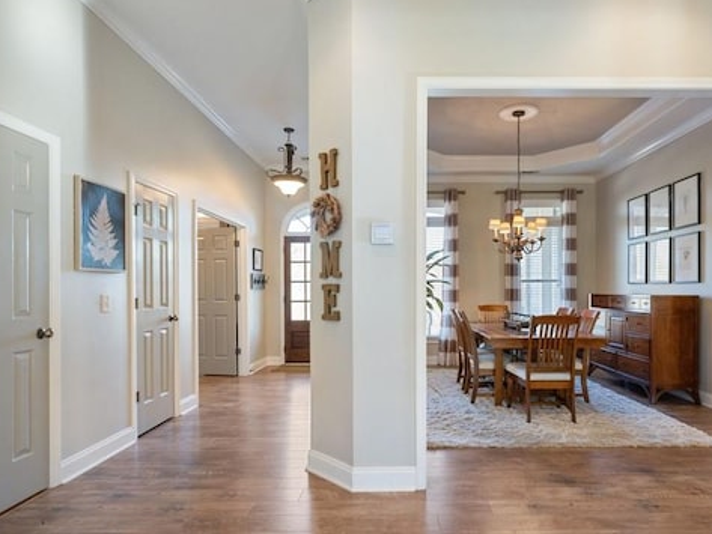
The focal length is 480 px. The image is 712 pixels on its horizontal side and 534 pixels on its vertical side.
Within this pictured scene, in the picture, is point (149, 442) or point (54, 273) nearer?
point (54, 273)

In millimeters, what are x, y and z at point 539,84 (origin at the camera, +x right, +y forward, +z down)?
(1038, 2629, -1023)

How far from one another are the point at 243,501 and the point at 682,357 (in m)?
4.28

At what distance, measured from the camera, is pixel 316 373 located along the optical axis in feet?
9.61

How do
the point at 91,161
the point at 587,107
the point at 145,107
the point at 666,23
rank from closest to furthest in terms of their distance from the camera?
the point at 666,23 < the point at 91,161 < the point at 145,107 < the point at 587,107

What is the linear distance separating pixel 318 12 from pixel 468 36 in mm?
933

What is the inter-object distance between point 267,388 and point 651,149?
5318mm

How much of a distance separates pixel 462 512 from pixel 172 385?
3.05 meters

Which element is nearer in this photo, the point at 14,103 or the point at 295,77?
the point at 14,103

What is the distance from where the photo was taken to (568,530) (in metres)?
2.13

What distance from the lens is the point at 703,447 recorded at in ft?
10.4

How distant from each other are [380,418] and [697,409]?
3453mm

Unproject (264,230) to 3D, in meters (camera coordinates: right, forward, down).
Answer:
(-1.36, 7.35, -0.54)

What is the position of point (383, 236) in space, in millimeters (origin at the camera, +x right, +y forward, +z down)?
(159, 2667, -166)

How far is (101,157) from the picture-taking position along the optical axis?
3.41 metres

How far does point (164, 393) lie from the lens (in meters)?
4.32

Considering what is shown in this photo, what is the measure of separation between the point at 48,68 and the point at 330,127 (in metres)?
1.64

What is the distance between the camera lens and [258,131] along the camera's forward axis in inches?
228

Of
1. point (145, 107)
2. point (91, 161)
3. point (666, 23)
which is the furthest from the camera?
point (145, 107)

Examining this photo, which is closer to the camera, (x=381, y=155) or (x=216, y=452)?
(x=381, y=155)

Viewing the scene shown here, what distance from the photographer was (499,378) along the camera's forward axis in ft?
14.5

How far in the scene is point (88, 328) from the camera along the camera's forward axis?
10.6ft

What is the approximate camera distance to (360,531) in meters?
2.20
